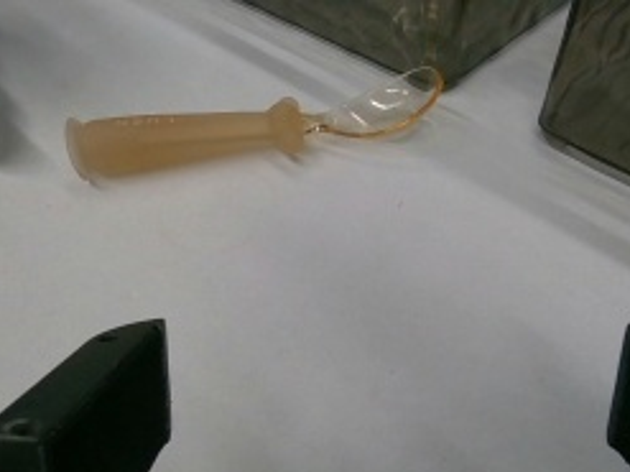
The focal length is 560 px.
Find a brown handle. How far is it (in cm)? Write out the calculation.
Position in the image: (121, 146)
Opposite edges: (70, 151), (301, 127)
Apparent span = √((301 - 70)² + (151 - 127)²) = 232 px
Physical span ≈ 7.8 cm
Depth = focal length · physical span / apparent span = 560 · 7.8 / 232 = 18.8 cm
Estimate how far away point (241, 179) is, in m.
0.191
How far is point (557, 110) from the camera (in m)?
0.180
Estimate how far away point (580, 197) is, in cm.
17.6
